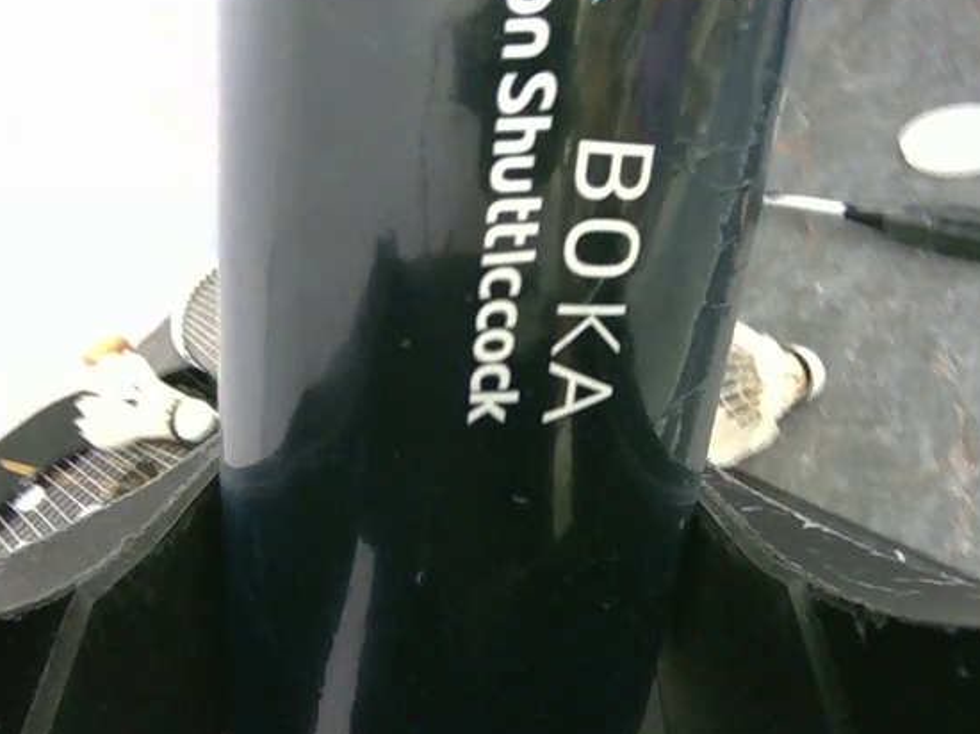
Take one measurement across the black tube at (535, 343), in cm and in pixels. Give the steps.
Actual size ≈ 6.0 cm
Endpoints: (223, 342), (726, 344)
Apparent size = √((726 − 223)² + (344 − 342)²) = 503 px
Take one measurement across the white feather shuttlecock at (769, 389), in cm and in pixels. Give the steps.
Actual size ≈ 5.1 cm
Endpoints: (751, 455), (782, 346)
Apparent size = √((782 − 751)² + (455 − 346)²) = 113 px
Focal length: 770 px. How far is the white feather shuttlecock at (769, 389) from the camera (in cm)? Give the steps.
Depth = focal length × actual size ÷ apparent size = 770 × 5.1 ÷ 113 = 34.8 cm
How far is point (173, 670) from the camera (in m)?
0.101
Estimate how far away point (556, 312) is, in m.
0.080
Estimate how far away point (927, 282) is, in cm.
40.5
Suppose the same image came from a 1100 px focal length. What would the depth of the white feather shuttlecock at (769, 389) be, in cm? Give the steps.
Depth = focal length × actual size ÷ apparent size = 1100 × 5.1 ÷ 113 = 49.6 cm
